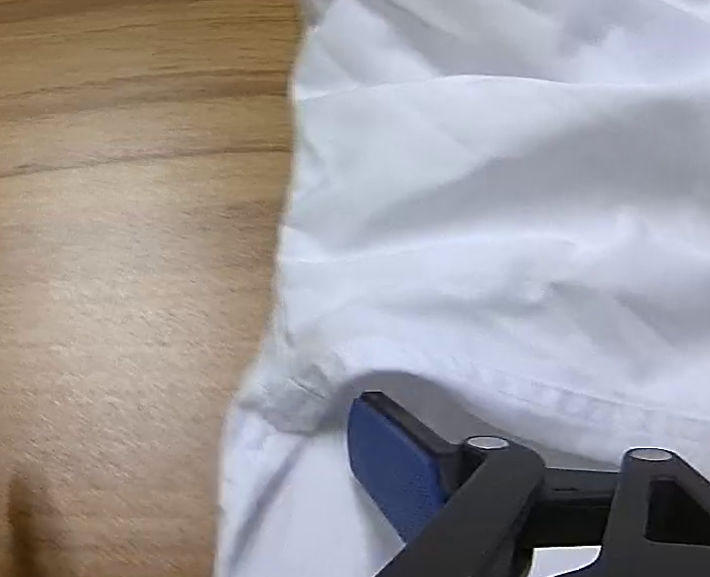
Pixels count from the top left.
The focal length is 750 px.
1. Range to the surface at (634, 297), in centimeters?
15.9 centimeters
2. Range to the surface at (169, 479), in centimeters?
16.4 centimeters
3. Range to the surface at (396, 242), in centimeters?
16.6 centimeters
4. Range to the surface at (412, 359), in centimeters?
14.8 centimeters
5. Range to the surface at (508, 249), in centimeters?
16.1 centimeters
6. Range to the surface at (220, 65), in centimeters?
21.9 centimeters
